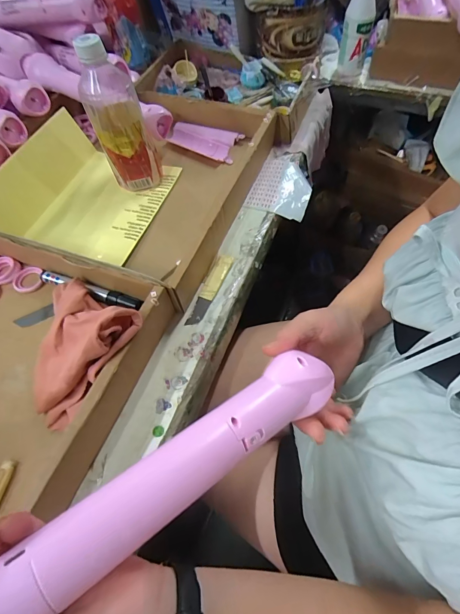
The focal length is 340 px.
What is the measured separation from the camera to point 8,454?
0.343m

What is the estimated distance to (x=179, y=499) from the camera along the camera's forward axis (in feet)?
0.657

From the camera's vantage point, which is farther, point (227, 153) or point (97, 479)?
point (227, 153)

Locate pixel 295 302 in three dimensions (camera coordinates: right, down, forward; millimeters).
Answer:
(227, -17, 1136)

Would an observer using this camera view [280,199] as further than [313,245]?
No

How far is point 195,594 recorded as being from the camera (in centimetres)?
19.6

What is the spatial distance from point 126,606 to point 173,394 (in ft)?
0.625

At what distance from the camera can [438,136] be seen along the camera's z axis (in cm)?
24.0

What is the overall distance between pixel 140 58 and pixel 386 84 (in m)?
0.459

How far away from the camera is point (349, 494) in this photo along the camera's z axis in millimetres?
306

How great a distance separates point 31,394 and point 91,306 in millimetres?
106

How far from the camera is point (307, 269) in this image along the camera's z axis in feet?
3.535

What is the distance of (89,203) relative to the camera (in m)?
0.499

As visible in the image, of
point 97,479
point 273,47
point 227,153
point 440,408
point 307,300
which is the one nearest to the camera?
point 440,408

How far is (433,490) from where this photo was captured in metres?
0.193

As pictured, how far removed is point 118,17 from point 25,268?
1.470ft

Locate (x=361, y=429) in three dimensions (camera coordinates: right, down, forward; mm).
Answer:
(105, 96, 267)

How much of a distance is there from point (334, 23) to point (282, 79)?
22.7cm

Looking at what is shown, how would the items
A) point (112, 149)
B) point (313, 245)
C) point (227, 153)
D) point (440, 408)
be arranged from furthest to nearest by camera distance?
point (313, 245) → point (227, 153) → point (112, 149) → point (440, 408)

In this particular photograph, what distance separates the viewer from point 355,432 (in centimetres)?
27.1

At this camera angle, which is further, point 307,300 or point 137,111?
point 307,300

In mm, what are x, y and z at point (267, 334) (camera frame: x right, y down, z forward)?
(57, 38, 494)

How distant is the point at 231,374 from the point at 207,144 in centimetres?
36.4
